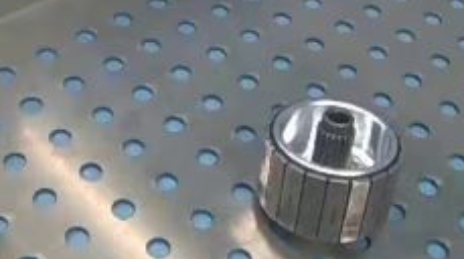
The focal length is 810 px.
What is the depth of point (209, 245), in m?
0.223
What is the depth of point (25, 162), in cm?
23.7
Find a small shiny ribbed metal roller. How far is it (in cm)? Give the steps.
Location: (331, 160)
Endpoints: (317, 239), (340, 101)
Span in the image = sqrt((340 - 317)**2 + (239 - 101)**2) = 140 px
Actual span ~ 3.8 cm
Distance = focal length * actual span / span in the image = 810 * 3.8 / 140 = 22.0 cm
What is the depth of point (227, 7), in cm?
29.2
